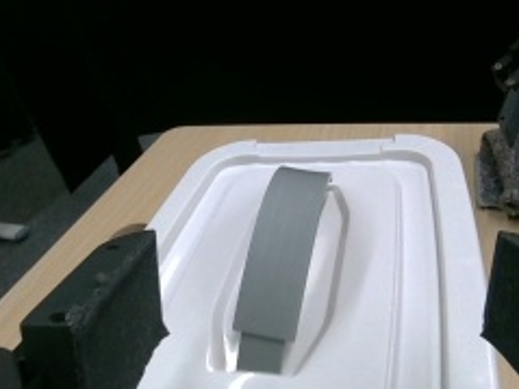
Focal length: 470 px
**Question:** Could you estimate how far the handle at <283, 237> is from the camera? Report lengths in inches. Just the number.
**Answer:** 7.2

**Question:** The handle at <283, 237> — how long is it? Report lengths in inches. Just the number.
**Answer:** 3.5

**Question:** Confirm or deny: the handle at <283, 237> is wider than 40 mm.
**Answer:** No.

